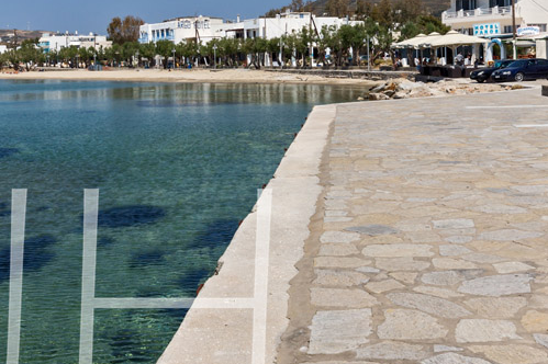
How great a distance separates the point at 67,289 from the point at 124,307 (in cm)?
98

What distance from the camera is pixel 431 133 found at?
14.8 meters

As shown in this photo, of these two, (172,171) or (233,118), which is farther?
(233,118)

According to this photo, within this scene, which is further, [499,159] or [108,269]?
[499,159]

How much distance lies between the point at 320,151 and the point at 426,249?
6565mm

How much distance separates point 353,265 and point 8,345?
3.01 metres

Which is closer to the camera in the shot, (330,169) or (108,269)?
(108,269)

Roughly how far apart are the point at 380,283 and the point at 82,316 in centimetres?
322

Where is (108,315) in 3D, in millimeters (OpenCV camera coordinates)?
(-1503, 1209, 7113)

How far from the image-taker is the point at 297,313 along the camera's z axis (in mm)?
4616

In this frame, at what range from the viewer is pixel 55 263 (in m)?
9.02

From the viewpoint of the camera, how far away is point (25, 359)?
20.1 ft

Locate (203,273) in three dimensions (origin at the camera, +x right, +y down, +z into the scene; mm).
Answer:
(-751, 979, 8374)

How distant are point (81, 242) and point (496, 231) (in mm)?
5737

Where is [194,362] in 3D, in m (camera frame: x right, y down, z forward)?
(-0.41, 0.94, 4.08)

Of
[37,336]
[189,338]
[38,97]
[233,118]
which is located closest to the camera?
[189,338]

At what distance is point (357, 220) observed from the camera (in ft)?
22.7

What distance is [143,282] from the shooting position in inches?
321

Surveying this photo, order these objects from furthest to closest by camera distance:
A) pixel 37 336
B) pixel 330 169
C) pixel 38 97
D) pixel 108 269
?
1. pixel 38 97
2. pixel 330 169
3. pixel 108 269
4. pixel 37 336

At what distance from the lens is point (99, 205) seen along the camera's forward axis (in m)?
12.7

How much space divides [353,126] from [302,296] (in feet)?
40.8

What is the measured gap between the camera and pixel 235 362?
4029 mm

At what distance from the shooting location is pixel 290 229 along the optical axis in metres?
6.77
